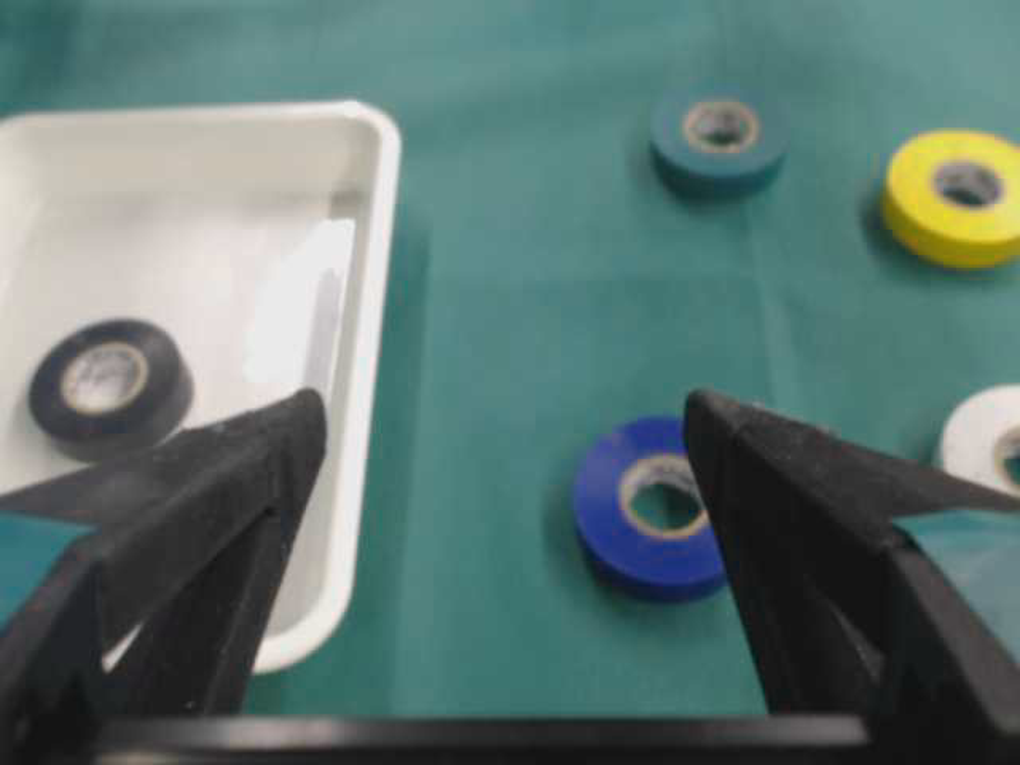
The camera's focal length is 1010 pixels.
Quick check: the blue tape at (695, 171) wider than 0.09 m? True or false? false
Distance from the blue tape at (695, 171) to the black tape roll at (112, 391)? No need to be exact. 0.30 m
